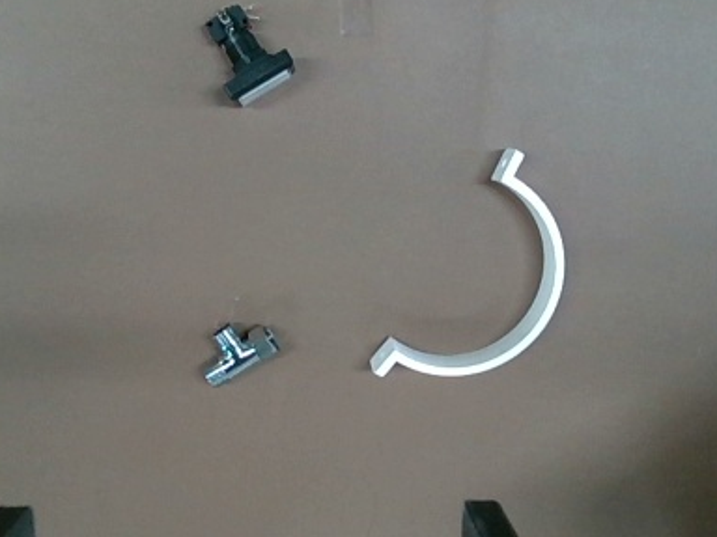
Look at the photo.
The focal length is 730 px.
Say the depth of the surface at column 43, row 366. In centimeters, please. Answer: 53.3 cm
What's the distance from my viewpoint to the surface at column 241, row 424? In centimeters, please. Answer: 56.2 cm
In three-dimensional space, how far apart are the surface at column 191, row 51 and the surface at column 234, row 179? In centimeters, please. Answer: 9.6 cm
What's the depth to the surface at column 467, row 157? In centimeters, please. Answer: 54.0 cm
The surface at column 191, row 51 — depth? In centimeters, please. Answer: 49.9 cm
